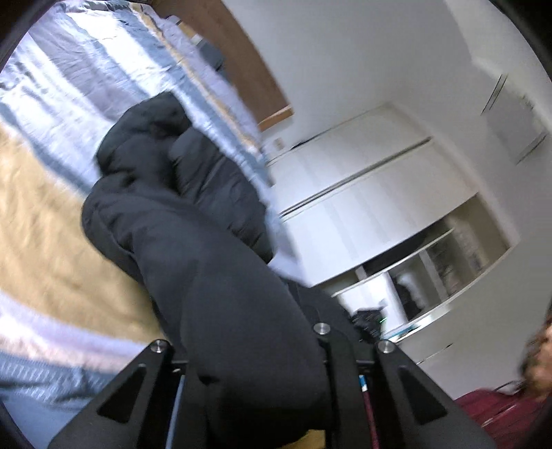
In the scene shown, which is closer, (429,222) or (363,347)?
(363,347)

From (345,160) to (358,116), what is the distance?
74.0 cm

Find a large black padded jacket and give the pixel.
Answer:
(179, 193)

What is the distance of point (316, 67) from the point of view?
5.009 ft

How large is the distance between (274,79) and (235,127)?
2.400 feet

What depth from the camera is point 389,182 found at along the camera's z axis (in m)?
1.701

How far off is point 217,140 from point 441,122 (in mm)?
2408

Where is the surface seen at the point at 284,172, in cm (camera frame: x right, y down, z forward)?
(10.2, -64.4, 224.2)

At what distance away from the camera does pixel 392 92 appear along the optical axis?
1864 mm

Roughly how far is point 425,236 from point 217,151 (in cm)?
178.2

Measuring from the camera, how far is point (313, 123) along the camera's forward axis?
2095 millimetres

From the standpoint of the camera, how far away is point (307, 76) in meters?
1.598

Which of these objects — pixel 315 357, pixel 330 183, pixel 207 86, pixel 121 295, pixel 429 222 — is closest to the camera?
pixel 315 357

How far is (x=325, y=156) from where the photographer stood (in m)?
2.096

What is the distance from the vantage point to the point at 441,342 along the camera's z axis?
1753mm

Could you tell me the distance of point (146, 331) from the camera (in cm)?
20.2

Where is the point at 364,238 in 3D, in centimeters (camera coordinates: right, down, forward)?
(73.0, 4.6, 163.2)

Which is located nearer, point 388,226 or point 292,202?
point 388,226

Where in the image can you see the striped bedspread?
(52, 193)
